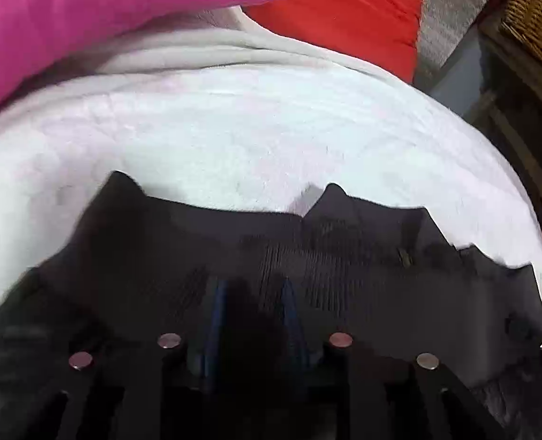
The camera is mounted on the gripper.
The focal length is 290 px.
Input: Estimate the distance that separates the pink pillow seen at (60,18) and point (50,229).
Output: The distance is about 16.6 cm.
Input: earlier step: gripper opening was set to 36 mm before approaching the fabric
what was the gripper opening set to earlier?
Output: the gripper opening was set to 36 mm.
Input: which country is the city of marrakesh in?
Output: marrakesh is in morocco.
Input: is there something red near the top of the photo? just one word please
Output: yes
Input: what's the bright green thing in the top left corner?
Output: it's actually bright pink, not green
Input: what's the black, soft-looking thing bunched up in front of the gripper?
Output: a piece of dark fabric
